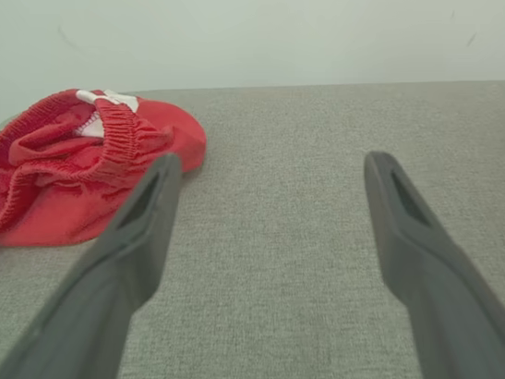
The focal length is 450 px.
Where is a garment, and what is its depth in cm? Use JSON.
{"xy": [34, 196], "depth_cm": 28.5}
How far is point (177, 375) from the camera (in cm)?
21.6
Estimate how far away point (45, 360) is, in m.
0.06
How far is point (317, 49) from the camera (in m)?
0.66
